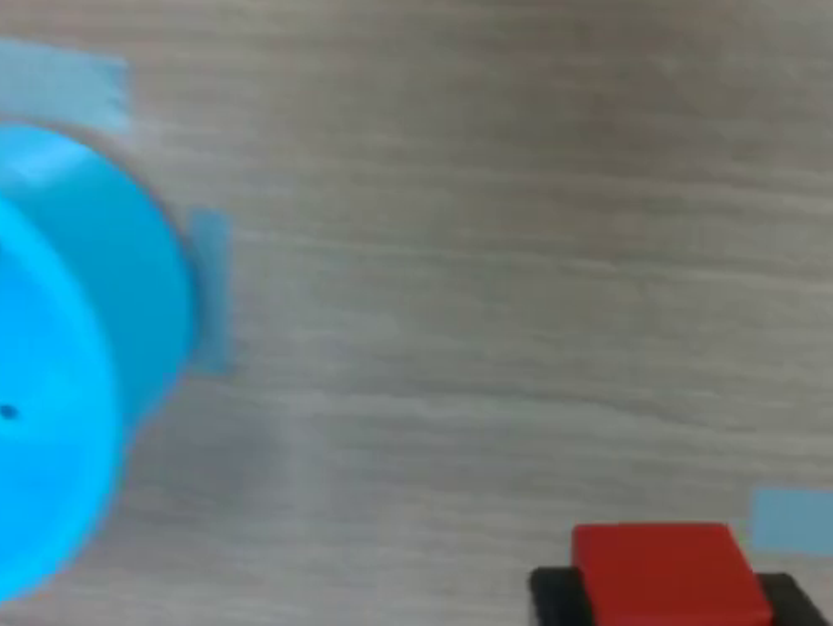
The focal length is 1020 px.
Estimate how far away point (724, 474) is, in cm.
26.9
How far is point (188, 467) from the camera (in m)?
0.28
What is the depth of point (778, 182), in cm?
24.6
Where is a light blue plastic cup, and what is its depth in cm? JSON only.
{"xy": [46, 437], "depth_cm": 27.6}
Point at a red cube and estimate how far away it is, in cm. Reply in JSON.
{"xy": [709, 618], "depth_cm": 13.9}
